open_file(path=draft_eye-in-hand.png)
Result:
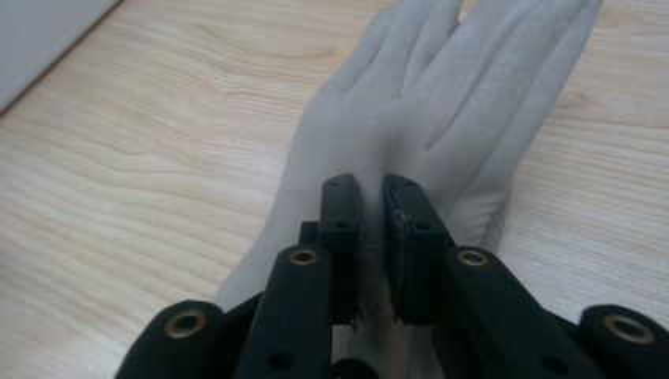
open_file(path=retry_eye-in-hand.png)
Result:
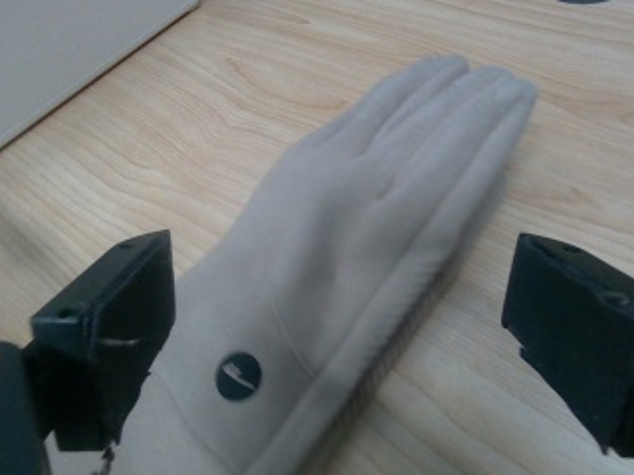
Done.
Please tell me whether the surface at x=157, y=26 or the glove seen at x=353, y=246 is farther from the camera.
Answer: surface at x=157, y=26
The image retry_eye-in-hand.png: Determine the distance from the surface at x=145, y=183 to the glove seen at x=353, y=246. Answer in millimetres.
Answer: 131
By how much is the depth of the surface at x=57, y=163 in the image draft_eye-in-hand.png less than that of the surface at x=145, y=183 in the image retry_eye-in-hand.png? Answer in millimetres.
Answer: 54
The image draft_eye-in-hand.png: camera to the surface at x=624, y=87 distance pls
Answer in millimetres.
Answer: 156
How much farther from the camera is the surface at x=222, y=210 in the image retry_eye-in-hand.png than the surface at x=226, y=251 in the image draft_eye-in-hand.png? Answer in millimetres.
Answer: 71
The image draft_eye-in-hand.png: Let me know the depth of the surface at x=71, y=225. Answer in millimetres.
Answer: 159
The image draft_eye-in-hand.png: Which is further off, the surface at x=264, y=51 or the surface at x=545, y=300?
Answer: surface at x=264, y=51
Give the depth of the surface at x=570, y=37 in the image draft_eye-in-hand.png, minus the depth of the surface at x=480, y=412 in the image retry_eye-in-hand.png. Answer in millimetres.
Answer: -60
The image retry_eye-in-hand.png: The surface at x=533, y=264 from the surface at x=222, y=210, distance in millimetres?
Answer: 156
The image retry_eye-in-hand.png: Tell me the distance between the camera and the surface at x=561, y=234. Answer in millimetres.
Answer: 182
